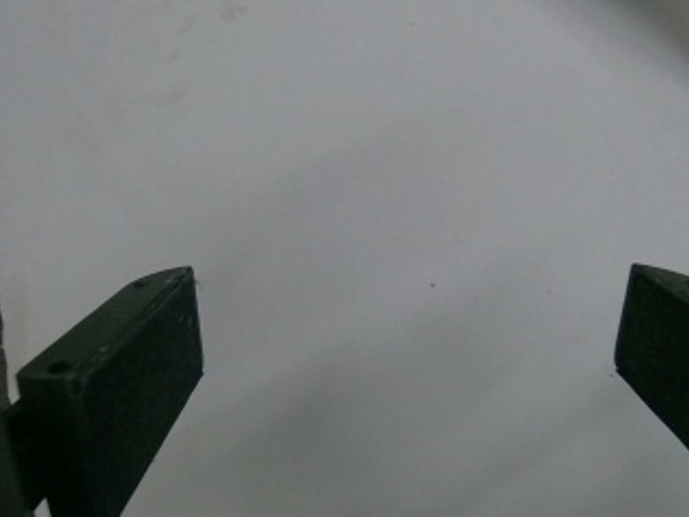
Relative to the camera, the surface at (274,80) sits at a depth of 19.3 cm.
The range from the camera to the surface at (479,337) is 13.5 cm.
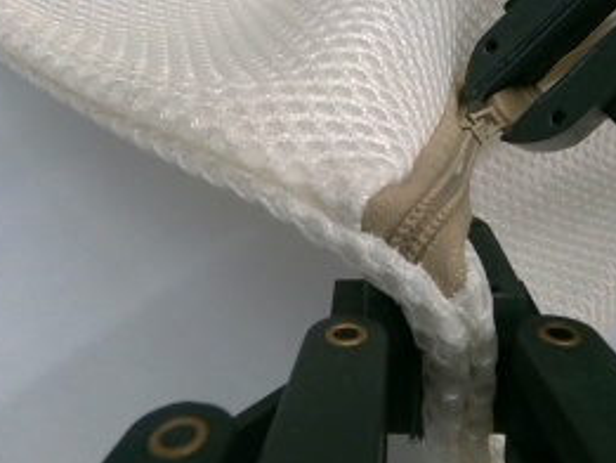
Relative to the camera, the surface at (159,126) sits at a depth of 8.8 cm.
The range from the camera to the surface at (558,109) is 8.7 cm.
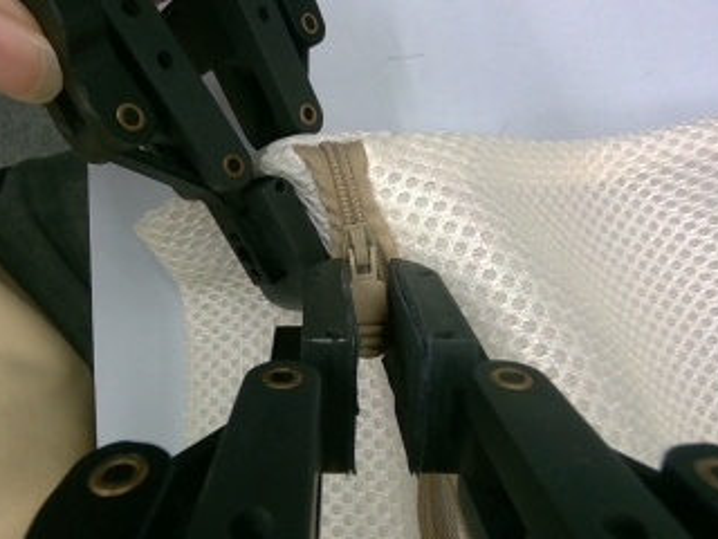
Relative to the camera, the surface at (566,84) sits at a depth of 18.1 cm.
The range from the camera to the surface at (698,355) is 15.0 cm.
